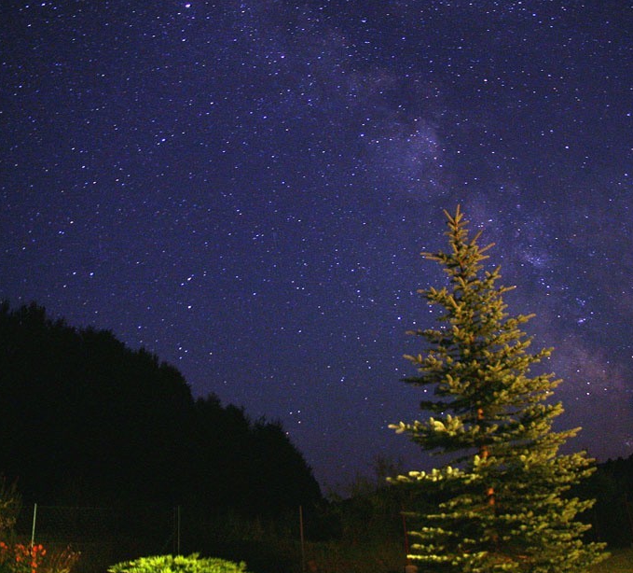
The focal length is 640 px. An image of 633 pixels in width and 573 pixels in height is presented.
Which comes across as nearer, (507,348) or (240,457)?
(507,348)

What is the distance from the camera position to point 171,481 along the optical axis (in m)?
31.7

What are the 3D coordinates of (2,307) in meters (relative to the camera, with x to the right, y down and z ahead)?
(-15.45, 1.04, 31.52)

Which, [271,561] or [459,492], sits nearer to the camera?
[459,492]

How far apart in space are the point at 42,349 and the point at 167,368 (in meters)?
8.47

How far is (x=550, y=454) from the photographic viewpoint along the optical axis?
11.4 m

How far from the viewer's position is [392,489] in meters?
25.9

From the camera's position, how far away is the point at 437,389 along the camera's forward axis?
12.2 meters

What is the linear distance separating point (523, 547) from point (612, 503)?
44.1ft

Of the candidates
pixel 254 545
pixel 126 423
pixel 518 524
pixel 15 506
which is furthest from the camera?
pixel 126 423

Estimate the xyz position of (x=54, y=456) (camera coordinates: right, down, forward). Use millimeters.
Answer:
(-11559, 7512, 28404)

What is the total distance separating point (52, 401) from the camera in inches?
1164

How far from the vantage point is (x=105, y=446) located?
2999 centimetres

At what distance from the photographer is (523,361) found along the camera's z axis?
11820 mm

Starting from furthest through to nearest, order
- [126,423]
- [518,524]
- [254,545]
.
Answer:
1. [126,423]
2. [254,545]
3. [518,524]

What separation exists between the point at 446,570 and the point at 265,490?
27.1 metres

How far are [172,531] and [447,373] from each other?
11.8m

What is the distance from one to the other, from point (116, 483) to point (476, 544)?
22.1 m

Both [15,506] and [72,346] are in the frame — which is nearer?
[15,506]

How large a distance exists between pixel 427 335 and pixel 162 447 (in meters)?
23.0

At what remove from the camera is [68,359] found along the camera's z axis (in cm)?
3143

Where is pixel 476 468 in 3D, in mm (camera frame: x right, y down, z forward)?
(2757, 3136, 11164)

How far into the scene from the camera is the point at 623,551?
1726 centimetres
